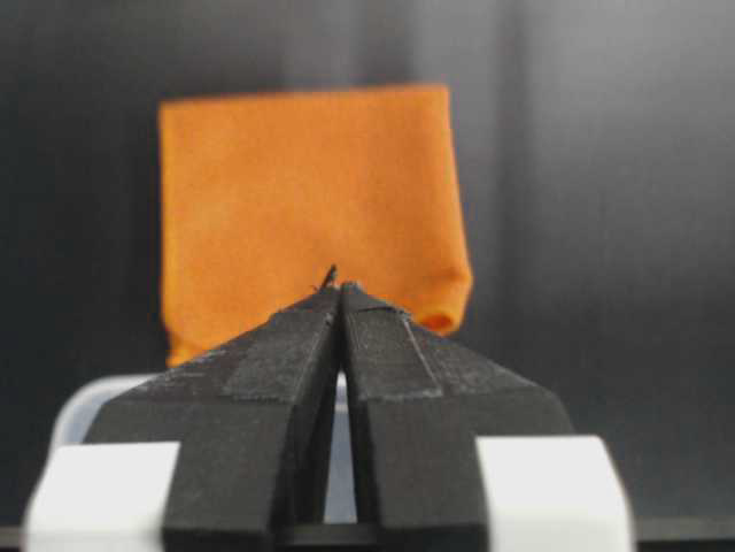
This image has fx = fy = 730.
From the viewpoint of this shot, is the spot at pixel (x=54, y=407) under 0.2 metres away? no
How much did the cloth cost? The photo can't tell me that.
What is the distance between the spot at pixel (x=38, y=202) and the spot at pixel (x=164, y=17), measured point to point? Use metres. Roughly 0.128 metres.
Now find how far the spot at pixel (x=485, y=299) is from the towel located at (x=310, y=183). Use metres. The distance is about 0.112 metres.
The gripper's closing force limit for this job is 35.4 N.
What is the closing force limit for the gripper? 35.4 N
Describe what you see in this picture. A folded orange cloth lies on a dark surface, with a pale, translucent object partly hidden behind the black and white gripper in front.
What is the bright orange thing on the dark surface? It is a folded piece of cloth.
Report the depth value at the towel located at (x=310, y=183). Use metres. The depth is 0.394 metres.
